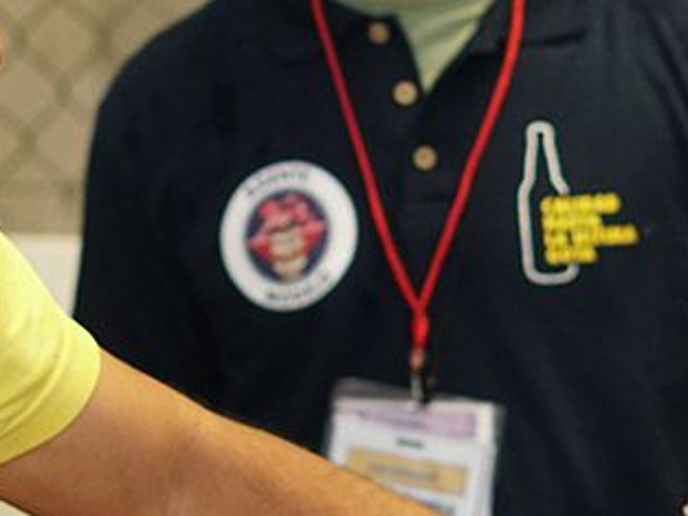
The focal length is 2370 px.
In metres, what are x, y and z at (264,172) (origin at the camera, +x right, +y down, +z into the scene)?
(-0.07, -0.07, 2.03)

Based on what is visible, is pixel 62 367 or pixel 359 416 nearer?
pixel 62 367

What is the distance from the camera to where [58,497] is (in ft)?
5.15

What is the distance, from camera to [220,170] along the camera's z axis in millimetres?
2041

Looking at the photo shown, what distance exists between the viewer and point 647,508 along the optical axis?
195cm

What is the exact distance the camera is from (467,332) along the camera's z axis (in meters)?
1.97

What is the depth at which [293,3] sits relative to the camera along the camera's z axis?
2.08 m

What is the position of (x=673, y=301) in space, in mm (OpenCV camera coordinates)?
(271, 36, 1981)

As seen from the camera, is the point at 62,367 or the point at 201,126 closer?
the point at 62,367

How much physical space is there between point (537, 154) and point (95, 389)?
0.56 m

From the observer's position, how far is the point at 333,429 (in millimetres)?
1981

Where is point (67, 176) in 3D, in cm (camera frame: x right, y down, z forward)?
(-40, -12, 345)

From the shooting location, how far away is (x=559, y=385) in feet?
6.40

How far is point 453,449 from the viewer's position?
6.37 ft

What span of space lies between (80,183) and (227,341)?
1.46 metres

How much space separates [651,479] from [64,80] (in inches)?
65.9

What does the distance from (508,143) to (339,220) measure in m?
0.16

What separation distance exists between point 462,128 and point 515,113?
47 millimetres

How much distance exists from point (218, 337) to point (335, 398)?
0.12 metres

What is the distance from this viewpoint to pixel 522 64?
202cm
